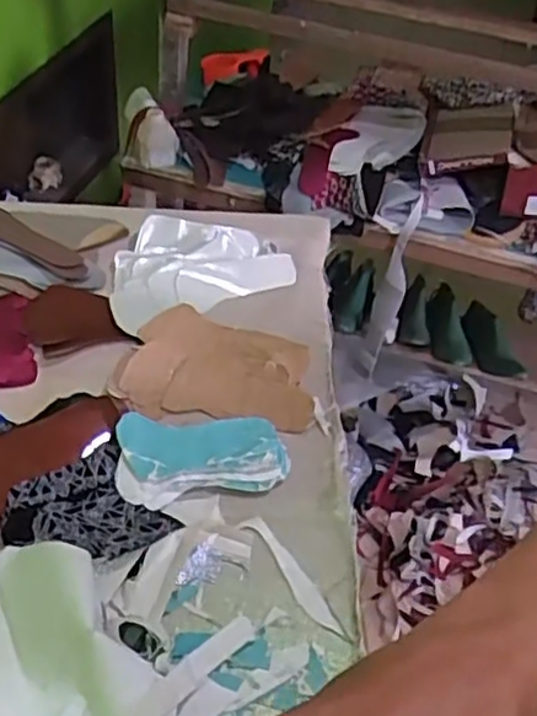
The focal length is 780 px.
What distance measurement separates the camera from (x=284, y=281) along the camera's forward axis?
3.396 feet

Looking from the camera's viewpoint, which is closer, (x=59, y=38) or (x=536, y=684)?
(x=536, y=684)

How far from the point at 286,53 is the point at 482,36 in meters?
0.341

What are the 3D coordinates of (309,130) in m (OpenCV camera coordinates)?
(0.070, -0.400, 1.390)

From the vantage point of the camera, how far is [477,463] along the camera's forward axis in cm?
179.7

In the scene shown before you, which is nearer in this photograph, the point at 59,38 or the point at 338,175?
the point at 338,175

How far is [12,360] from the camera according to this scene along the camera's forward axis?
2.917ft

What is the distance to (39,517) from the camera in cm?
74.5

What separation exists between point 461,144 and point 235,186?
0.400 m

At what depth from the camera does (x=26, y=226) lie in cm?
103.1

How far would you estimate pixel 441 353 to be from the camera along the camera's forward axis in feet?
5.569

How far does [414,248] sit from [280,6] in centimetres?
46.2

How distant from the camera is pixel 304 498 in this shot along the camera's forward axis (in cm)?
82.3

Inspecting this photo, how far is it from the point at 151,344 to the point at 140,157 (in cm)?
58.3

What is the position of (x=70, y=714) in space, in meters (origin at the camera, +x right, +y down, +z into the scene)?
(-0.164, 0.295, 0.630)

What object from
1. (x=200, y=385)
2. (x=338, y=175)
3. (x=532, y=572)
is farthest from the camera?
(x=338, y=175)

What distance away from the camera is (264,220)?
1.079m

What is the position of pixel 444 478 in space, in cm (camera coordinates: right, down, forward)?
(39.2, 27.2, 177.7)

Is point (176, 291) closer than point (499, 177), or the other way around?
point (176, 291)

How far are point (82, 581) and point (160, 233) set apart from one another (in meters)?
0.507

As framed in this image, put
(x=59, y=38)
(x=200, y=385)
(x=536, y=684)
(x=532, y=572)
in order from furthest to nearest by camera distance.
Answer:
(x=59, y=38) > (x=200, y=385) > (x=532, y=572) > (x=536, y=684)

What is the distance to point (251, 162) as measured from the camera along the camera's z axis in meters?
1.431

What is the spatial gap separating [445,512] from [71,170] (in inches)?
51.53
